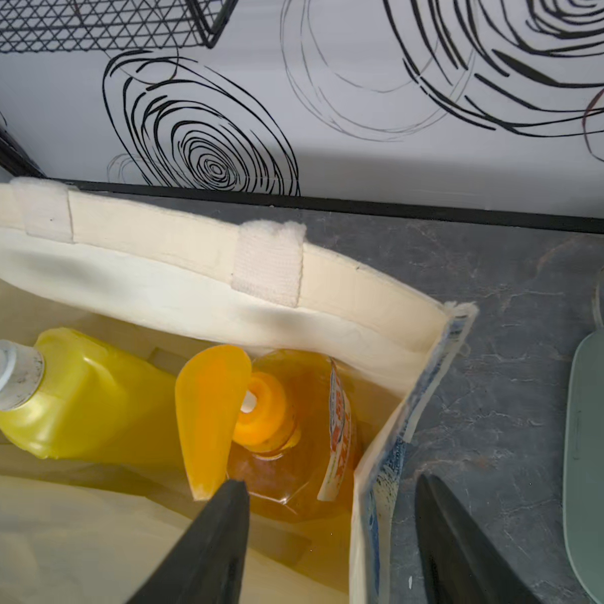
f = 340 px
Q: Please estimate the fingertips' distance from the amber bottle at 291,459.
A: Around 0.090 m.
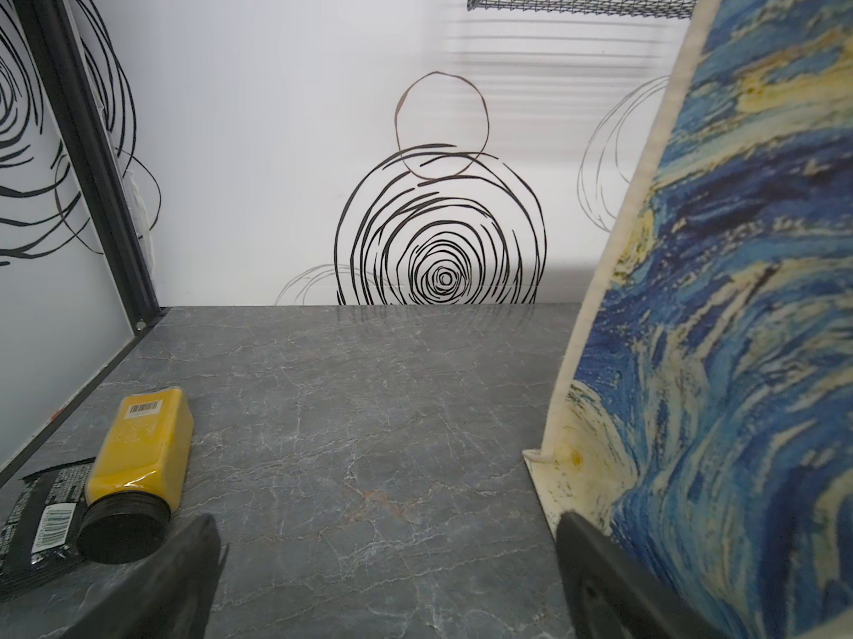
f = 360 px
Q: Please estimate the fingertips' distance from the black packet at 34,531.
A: Around 0.242 m.
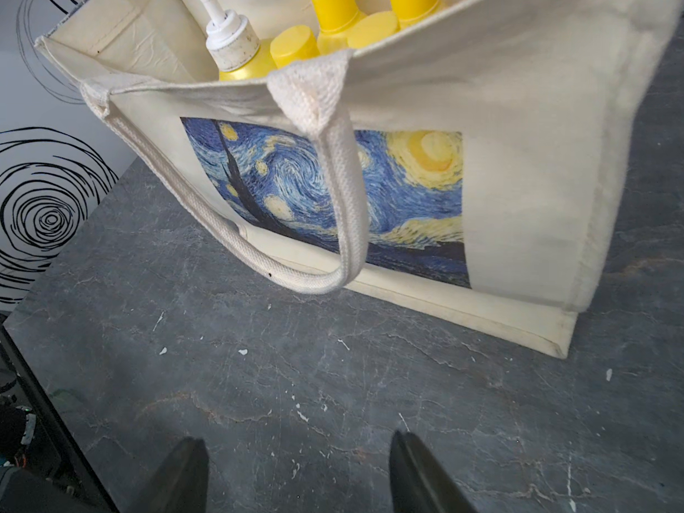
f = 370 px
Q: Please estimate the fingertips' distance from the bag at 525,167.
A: Around 0.149 m.
